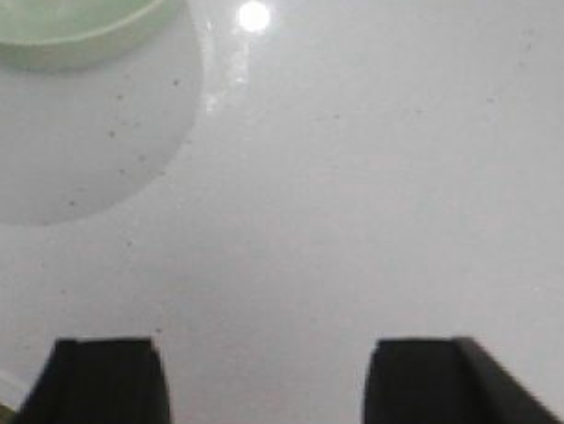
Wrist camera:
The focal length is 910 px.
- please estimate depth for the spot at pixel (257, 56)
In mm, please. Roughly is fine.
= 390
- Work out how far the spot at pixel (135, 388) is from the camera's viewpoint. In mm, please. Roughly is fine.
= 100
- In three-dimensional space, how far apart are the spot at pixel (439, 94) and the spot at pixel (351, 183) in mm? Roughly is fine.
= 58
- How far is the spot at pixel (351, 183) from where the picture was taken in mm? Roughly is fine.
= 374
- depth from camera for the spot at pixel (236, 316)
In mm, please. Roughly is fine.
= 350
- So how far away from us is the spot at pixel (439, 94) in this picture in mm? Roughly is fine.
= 392
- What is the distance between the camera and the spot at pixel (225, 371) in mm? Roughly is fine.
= 342
